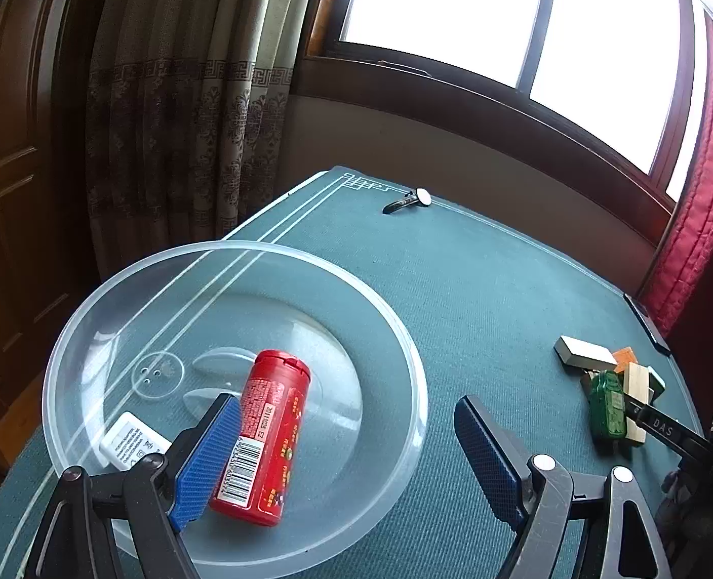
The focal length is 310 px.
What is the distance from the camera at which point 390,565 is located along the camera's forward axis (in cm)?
11.0

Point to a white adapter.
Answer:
(130, 442)

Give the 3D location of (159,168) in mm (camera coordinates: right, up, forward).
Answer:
(-513, 330, 659)

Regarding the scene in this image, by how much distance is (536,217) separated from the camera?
0.667 m

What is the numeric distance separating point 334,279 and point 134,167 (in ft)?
2.573

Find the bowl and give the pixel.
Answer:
(396, 353)

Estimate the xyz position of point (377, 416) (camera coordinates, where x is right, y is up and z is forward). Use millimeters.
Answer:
(13, -78, 182)

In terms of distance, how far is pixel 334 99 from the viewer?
67.4 cm

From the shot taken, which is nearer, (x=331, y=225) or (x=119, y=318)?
(x=119, y=318)

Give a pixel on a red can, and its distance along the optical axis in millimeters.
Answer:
(269,439), 126 millimeters

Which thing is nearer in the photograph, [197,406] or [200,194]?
[197,406]

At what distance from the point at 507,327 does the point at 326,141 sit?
653 mm

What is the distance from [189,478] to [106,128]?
0.921m

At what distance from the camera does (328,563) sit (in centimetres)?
10.6

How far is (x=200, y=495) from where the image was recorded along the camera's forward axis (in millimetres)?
65

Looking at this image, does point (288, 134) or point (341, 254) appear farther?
point (288, 134)

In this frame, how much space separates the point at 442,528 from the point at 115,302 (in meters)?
0.256

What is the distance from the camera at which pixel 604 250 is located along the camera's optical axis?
2.069 feet

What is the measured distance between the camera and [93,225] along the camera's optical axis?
0.687m

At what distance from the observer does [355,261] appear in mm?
315
